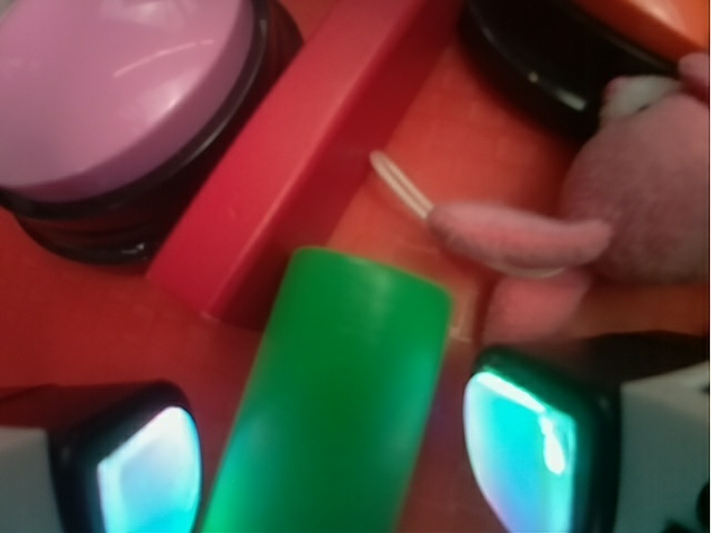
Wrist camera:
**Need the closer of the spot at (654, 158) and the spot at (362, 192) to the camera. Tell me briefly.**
The closer one is the spot at (654, 158).

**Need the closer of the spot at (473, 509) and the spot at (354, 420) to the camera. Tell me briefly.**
The closer one is the spot at (354, 420).

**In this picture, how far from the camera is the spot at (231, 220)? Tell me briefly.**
That's 0.054 metres.

